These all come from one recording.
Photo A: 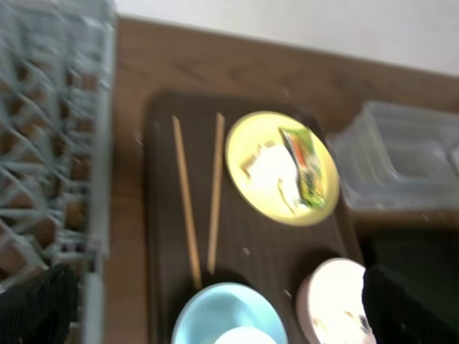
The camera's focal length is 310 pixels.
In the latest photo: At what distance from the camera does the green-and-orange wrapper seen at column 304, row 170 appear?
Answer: about 0.48 meters
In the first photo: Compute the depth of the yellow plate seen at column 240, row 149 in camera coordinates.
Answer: about 0.47 meters
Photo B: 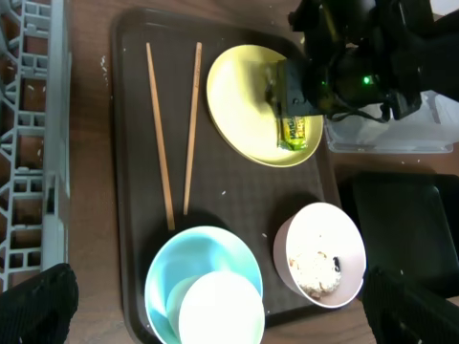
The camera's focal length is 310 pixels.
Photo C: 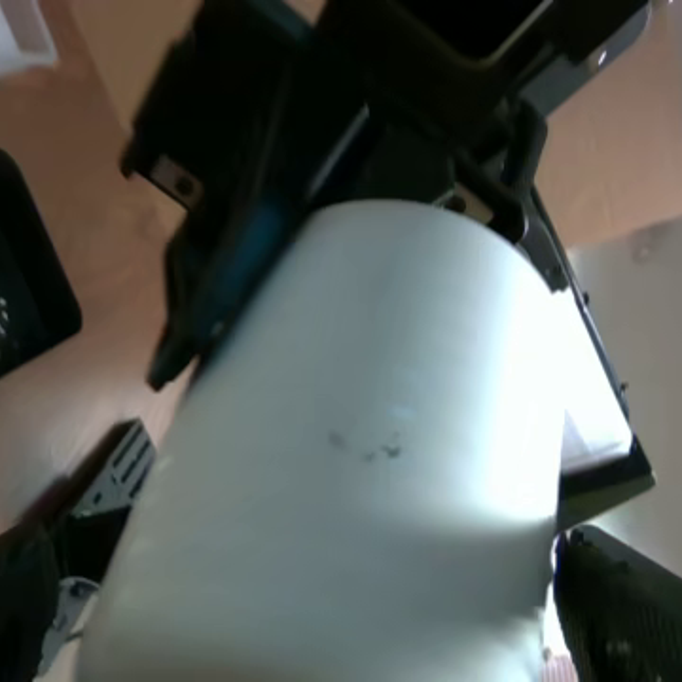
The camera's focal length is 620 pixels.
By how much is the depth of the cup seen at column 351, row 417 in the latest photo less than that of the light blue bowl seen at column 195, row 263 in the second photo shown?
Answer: 0.26 meters
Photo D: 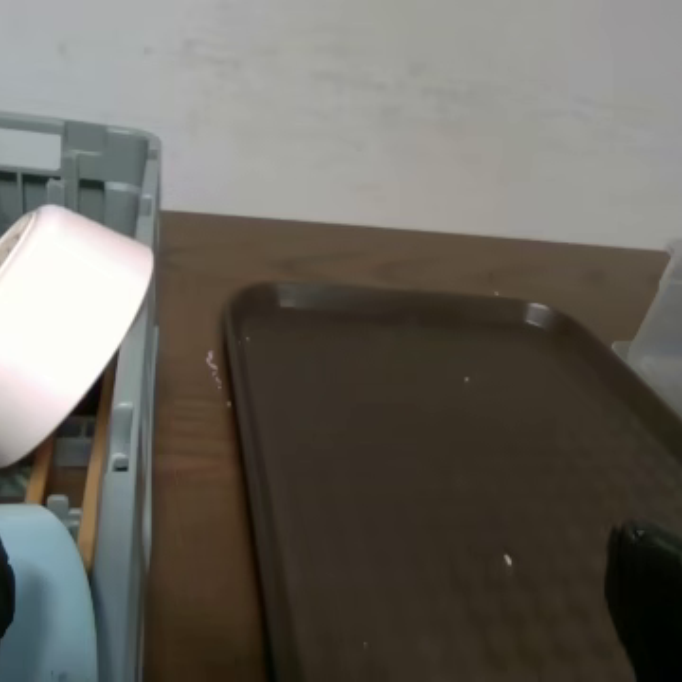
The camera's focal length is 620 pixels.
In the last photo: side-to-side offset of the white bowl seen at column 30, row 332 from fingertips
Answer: left 0.10 meters
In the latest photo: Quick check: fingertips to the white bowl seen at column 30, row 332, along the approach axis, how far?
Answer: about 0.14 meters
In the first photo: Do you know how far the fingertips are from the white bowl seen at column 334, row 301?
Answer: about 0.36 meters
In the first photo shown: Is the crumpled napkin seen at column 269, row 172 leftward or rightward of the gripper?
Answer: right
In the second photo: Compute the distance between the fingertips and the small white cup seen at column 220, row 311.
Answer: about 0.18 meters
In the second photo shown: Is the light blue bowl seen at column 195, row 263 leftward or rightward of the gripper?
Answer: left
